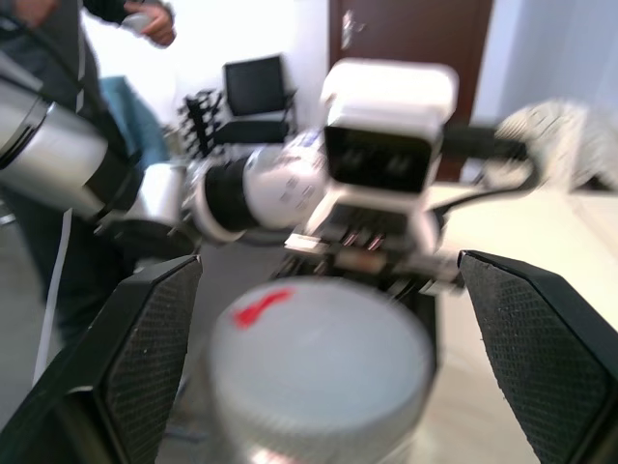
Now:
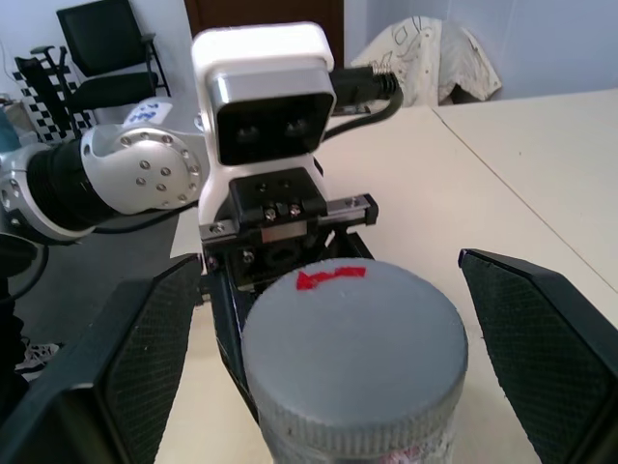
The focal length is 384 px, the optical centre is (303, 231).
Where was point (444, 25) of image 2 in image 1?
[590, 113]
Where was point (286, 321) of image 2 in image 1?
moved
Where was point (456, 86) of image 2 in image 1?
[594, 176]
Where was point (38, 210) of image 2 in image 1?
[206, 210]
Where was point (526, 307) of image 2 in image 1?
on the gripper
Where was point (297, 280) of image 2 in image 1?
moved
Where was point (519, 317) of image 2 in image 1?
on the gripper
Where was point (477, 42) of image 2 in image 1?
out of view
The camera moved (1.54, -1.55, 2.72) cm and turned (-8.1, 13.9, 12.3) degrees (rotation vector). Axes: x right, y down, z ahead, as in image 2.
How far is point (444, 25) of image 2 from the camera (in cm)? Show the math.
Match in image 1: (590, 113)
Lens distortion: small
With the camera's turn undone = (590, 113) rotated by (8.1, -13.9, -12.3) degrees = (444, 24)
Disparity in y = 24 - 25 = -1 px, too small to triangulate
Depth by eye: about 123.6 cm
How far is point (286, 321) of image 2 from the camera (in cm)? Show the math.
Match in image 1: it moved, so can't triangulate
Depth by eye: about 8.2 cm
